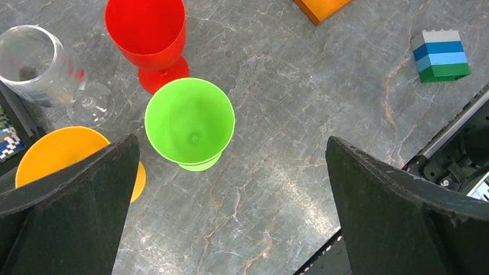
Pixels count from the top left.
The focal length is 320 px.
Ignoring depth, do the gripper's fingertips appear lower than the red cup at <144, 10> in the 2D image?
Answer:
Yes.
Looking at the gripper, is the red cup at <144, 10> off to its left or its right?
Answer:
Left, I think.
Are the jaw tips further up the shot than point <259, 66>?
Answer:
No.
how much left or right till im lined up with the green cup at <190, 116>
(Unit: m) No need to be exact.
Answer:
For the green cup at <190, 116>: 0.05 metres to the left.
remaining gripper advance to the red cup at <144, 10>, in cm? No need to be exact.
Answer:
23 centimetres from the fingertips.
